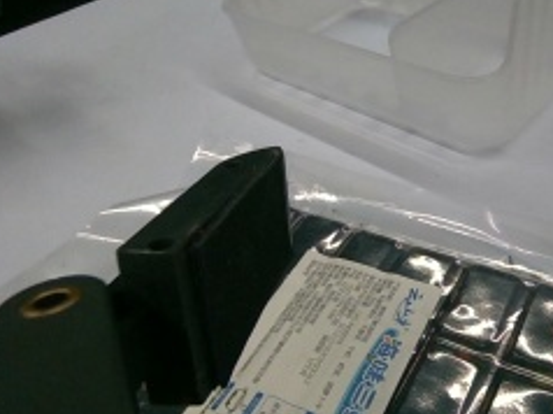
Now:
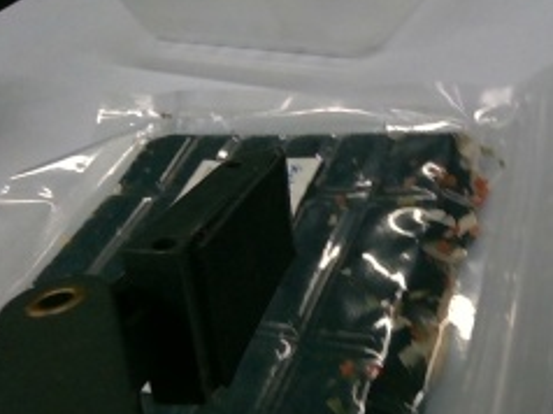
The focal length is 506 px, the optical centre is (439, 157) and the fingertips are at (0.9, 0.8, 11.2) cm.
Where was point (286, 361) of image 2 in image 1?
out of view
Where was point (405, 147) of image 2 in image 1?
[545, 305]
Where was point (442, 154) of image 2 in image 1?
out of view
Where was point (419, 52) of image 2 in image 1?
[544, 169]
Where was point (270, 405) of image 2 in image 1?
out of view
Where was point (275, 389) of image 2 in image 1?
out of view
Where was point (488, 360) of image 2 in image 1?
out of view
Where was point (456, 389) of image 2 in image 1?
out of view
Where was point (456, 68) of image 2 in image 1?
out of view
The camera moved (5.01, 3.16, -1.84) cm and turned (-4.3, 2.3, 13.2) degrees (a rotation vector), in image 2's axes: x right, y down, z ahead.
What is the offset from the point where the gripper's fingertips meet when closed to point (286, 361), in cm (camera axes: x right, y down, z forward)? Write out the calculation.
Same point in image 1: out of view, so can't triangulate
Depth ≈ 14.1 cm
Right of the camera = (x − centre x) × depth ÷ focal length = (286 − 439) × 14.1 ÷ 506 = -4.3 cm
Down from the camera = (y − centre y) × depth ÷ focal length = (361 − 157) × 14.1 ÷ 506 = 5.7 cm
From the fingertips = (right, down, depth) − fingertips = (-4.3, 5.7, 14.1) − (0.9, 0.8, 11.2) = (-5.2, 4.9, 2.9) cm
Between the fingers? no
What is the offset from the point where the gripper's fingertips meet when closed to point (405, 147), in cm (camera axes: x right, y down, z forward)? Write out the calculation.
Same point in image 1: (545, 305)
Lens distortion: small
Corrected for the turn = (545, 305) rotated by (4.3, -2.3, -13.2) degrees = (548, 239)
Parallax in x = 548 − 405 = 143 px
Pixels from centre = 548 − 439 = 109 px
Depth = (focal length × move right − pixels from centre × move ahead) ÷ parallax = (506 × 5.01 − 109 × (-1.84)) ÷ 143 = (2535.06 − (-200.56)) ÷ 143 = 2735.62 ÷ 143 = 19.1 cm
Right of the camera = (x − centre x) × depth ÷ focal length = (405 − 439) × 19.1 ÷ 506 = -1.3 cm
Down from the camera = (y − centre y) × depth ÷ focal length = (147 − 157) × 19.1 ÷ 506 = -0.4 cm
From the fingertips = (right, down, depth) − fingertips = (-1.3, -0.4, 19.1) − (0.9, 0.8, 11.2) = (-2.2, -1.2, 7.9) cm
Between the fingers? no
